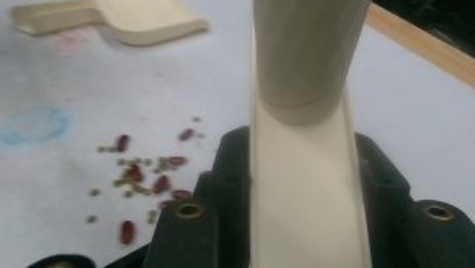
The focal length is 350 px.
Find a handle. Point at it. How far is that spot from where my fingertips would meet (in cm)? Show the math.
Where the fingertips would meet: pixel (294, 167), depth ≈ 11.2 cm
Handle: pixel (40, 18), depth ≈ 35.6 cm
Ahead = object depth − fingertip depth = 35.6 − 11.2 = 24.4 cm
Right of the fingertips ≈ -24.5 cm
Down from the fingertips ≈ -14.1 cm
Total distance = √(ahead² + right² + down²) = √(24.4² + (-24.5)² + (-14.1)²) = 37.3 cm
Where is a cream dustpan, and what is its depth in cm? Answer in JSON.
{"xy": [130, 2], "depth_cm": 42.8}
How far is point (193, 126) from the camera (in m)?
0.297
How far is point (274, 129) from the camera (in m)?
0.095
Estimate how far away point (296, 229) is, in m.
0.079
